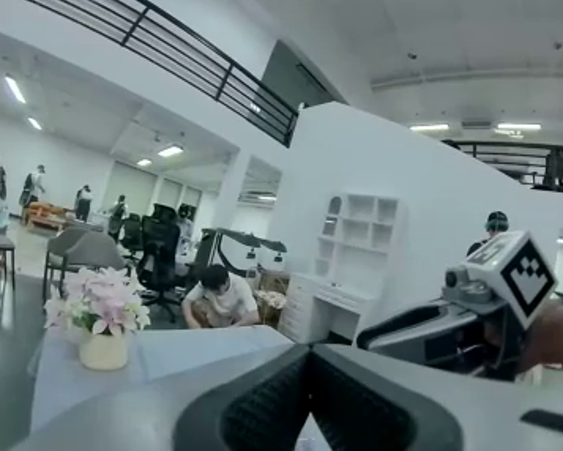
Prompt: Which has the lower depth value, the spot at pixel (253,341) or the spot at pixel (467,309)?
A: the spot at pixel (253,341) B: the spot at pixel (467,309)
Response: B

Prompt: How much farther from the camera is the spot at pixel (382,21) than the spot at pixel (153,70)?
A: 0.86 m B: 0.61 m C: 1.21 m D: 0.43 m
Response: C

Prompt: Straight-line distance, the spot at pixel (499,101) to the spot at pixel (153,70)?
A: 4.50 m B: 11.72 m C: 7.26 m D: 2.79 m
Response: C

Prompt: Estimate depth: the spot at pixel (499,101).
A: 1.13 m B: 1.73 m C: 4.09 m D: 2.66 m
Response: C

Prompt: Which is nearer to us in this shot, the spot at pixel (96,191) or the spot at pixel (186,95)?
A: the spot at pixel (186,95) B: the spot at pixel (96,191)
Response: A

Prompt: Using depth, how far is the spot at pixel (467,309) from the spot at pixel (186,95)?
A: 1.73 m B: 3.59 m
Response: B

Prompt: Could you work out the distance between the spot at pixel (382,21) and the spot at pixel (253,341)?
A: 3.55 m B: 9.95 m C: 5.94 m
Response: C

